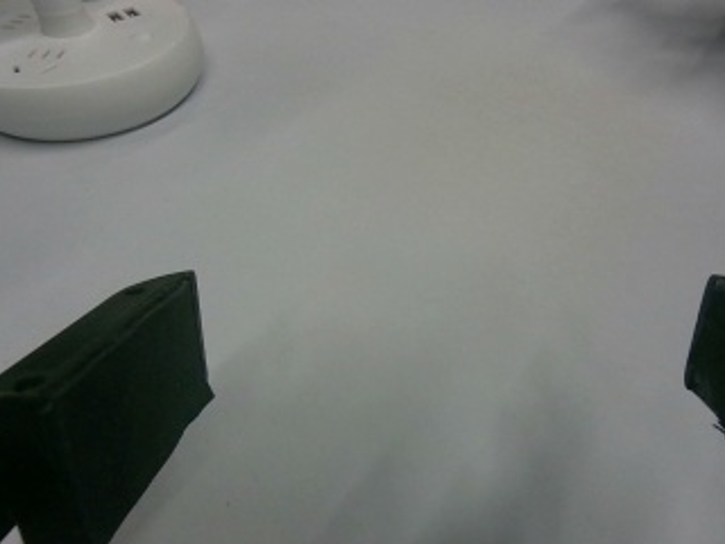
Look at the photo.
If you measured from the camera, would pixel (x=723, y=239) or pixel (x=69, y=64) be closer? Tell me briefly.
Going with pixel (x=723, y=239).

If you measured from the camera, would pixel (x=585, y=316) or pixel (x=125, y=51) be closer? Tell me briefly.
Going with pixel (x=585, y=316).

If you measured from the camera, would pixel (x=293, y=193) or pixel (x=599, y=454) be closer? Tell me briefly.
Going with pixel (x=599, y=454).

